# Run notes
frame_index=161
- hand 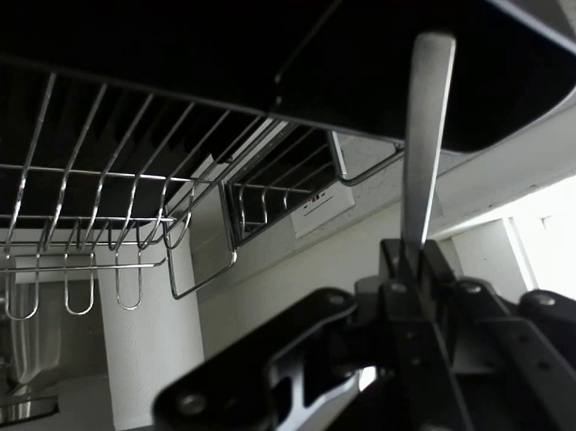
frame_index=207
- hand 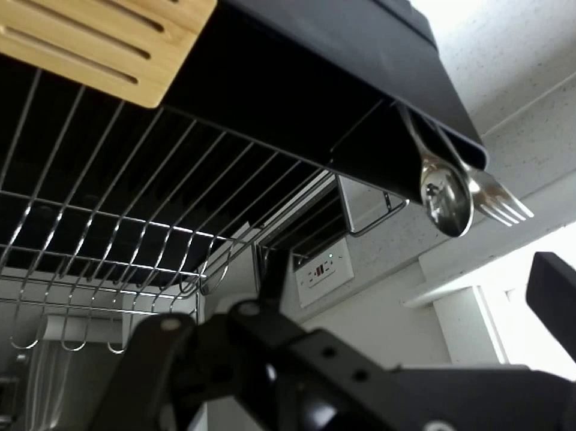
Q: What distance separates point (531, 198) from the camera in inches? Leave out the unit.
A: 18.7
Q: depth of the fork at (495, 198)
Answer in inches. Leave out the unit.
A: 10.8
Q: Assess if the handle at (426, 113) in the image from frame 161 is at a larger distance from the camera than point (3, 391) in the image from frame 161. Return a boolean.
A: False
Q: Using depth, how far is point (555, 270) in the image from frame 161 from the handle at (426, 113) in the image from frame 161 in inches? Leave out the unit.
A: 15.1
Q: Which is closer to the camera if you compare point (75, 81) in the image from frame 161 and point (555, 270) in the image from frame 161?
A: point (75, 81) in the image from frame 161
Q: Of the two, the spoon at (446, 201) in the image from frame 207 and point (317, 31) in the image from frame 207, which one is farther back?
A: spoon at (446, 201) in the image from frame 207
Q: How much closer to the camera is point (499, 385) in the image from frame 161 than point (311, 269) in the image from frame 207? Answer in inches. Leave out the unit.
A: 25.2
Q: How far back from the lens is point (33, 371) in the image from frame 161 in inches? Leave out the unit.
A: 29.6
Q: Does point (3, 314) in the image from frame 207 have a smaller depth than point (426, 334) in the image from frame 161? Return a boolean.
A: False
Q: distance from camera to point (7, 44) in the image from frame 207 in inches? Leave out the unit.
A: 6.8
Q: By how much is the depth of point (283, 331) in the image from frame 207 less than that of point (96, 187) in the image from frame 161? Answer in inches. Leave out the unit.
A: 10.6
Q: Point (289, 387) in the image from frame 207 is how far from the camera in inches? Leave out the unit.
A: 3.7
